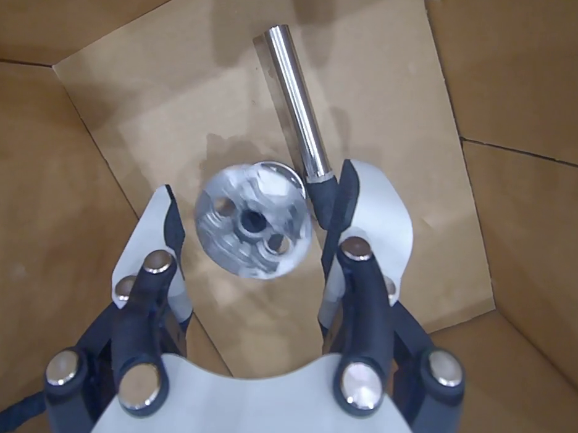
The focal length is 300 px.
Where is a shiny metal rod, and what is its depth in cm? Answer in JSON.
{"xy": [278, 37], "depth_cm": 16.0}
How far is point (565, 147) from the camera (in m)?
0.106
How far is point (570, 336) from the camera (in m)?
0.143
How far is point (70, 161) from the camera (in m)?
0.168
